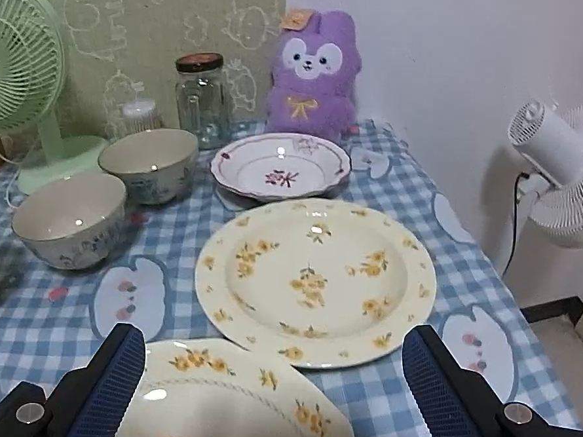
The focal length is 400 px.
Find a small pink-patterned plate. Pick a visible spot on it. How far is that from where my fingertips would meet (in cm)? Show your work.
Where the fingertips would meet: pixel (275, 335), depth ≈ 12.9 cm
Small pink-patterned plate: pixel (281, 166), depth ≈ 54.5 cm
Forward = object depth − fingertip depth = 54.5 − 12.9 = 41.6 cm
Right of the fingertips ≈ 1.1 cm
Down from the fingertips ≈ -11.6 cm
Total distance = √(forward² + right² + down²) = √(41.6² + 1.1² + (-11.6)²) = 43.2 cm
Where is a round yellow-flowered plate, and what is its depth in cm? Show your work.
Pixel: (321, 284)
Edges: (195, 283), (435, 283)
Span in pixels = 435 − 195 = 240 px
Real span ≈ 20.0 cm
Distance from the camera = focal length × real span / span in pixels = 400 × 20.0 / 240 = 33.3 cm
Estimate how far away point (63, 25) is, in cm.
54.9
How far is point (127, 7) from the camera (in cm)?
55.1
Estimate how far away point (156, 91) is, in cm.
64.0
